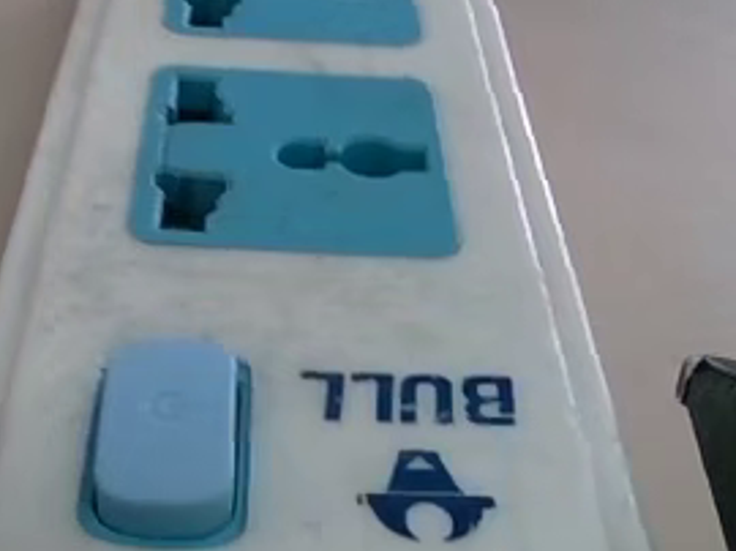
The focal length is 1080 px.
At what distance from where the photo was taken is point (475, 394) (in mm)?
89

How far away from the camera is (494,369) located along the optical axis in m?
0.091

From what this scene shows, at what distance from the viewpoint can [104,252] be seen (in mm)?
98

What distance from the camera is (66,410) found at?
8.3 centimetres

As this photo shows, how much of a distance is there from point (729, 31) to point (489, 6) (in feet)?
0.255

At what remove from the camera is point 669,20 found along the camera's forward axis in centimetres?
20.0

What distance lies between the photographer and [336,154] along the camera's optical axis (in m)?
0.113

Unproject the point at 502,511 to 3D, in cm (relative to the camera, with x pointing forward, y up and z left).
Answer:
(8.1, -1.8, -1.0)

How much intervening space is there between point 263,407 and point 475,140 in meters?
0.044

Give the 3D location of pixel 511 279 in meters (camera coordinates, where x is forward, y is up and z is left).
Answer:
(0.100, 0.000, -0.013)

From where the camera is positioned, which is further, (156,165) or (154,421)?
(156,165)

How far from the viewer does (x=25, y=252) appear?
0.317ft

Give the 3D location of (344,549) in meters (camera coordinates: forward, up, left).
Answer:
(0.078, -0.020, 0.002)

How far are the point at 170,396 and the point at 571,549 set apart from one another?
32mm

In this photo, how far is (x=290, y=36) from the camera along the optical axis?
128mm

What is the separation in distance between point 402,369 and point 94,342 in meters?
0.026

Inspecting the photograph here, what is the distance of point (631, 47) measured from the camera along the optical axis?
0.192 metres

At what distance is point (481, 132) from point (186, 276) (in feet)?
0.126
